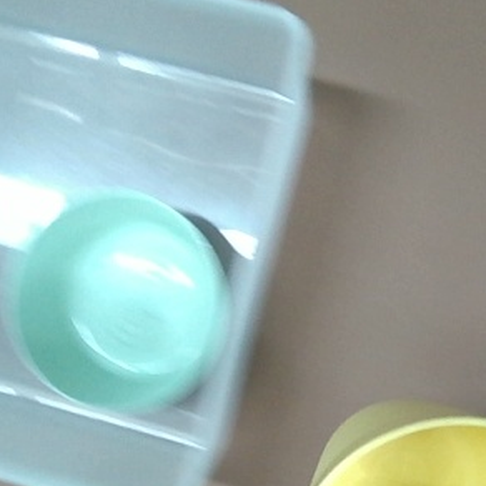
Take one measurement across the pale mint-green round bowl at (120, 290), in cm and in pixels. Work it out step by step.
Physical span ≈ 12.4 cm
Edge pixels: (65, 394), (178, 213)
Span in the image = √((178 − 65)² + (394 − 213)²) = 213 px
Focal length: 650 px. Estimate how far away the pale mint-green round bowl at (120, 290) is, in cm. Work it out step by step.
Distance = focal length × physical span ÷ span in the image = 650 × 12.4 ÷ 213 = 37.8 cm
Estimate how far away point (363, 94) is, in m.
0.372
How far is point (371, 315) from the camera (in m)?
0.383
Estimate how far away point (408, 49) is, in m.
0.369
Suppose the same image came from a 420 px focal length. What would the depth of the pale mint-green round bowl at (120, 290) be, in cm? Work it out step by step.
Distance = focal length × physical span ÷ span in the image = 420 × 12.4 ÷ 213 = 24.5 cm
